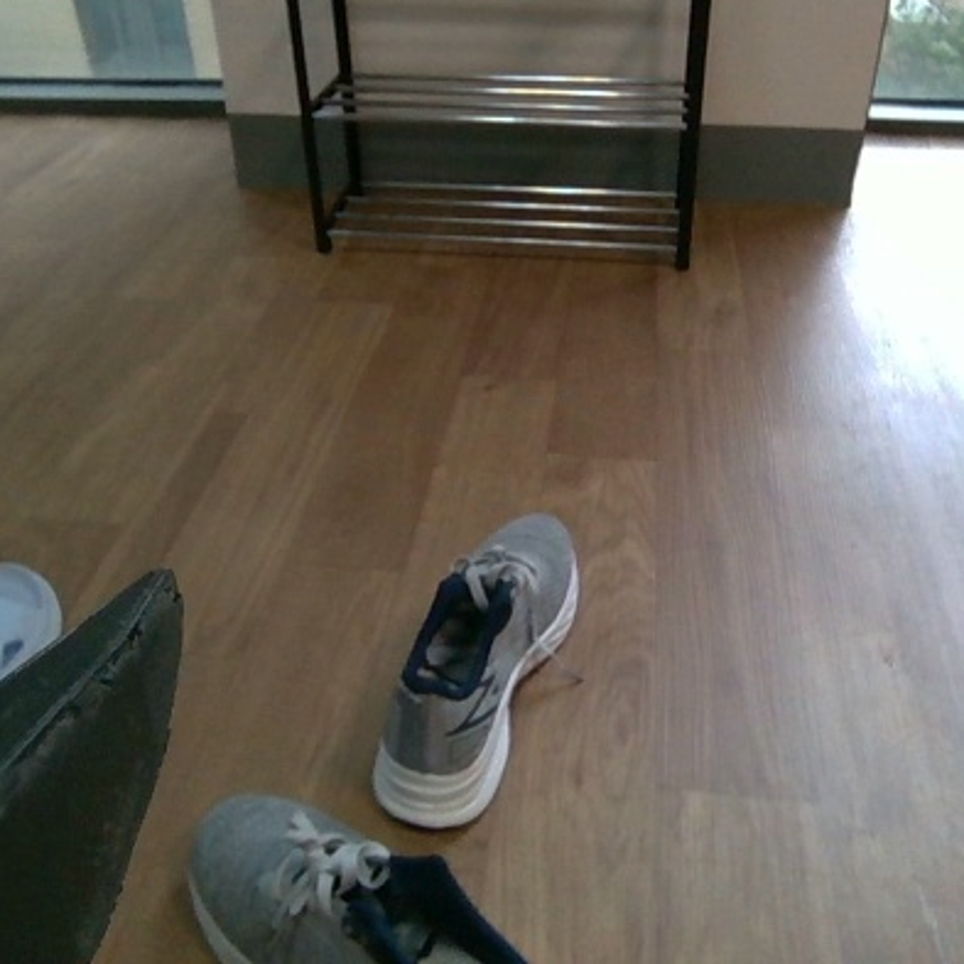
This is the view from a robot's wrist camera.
the shoe at (499, 619) size along longest axis (cm) ... 23.2
shallower of the rack and the shoe at (499, 619) ... shoe
